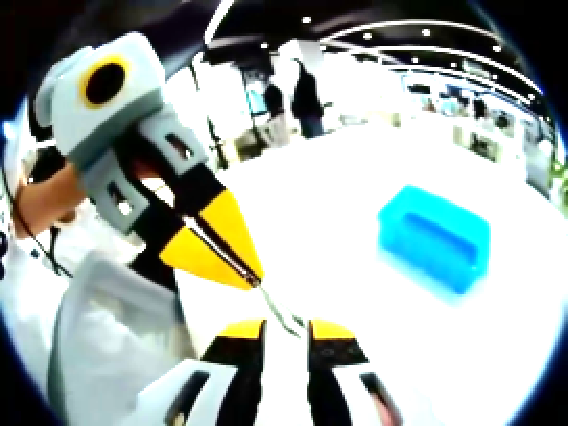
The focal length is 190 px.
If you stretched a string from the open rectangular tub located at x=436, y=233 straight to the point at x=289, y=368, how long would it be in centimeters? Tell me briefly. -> Looks like 29.7 centimetres.
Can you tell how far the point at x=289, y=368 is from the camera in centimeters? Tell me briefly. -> Approximately 15.4 centimetres.
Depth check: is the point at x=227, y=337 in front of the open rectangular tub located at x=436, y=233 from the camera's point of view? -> yes
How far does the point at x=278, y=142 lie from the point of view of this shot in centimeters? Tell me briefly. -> About 210.8 centimetres from the camera.
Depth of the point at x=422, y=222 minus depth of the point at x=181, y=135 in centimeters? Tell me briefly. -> by 18.1 centimetres
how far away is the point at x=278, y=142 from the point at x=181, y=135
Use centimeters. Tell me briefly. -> Best guess: 223.1 centimetres.
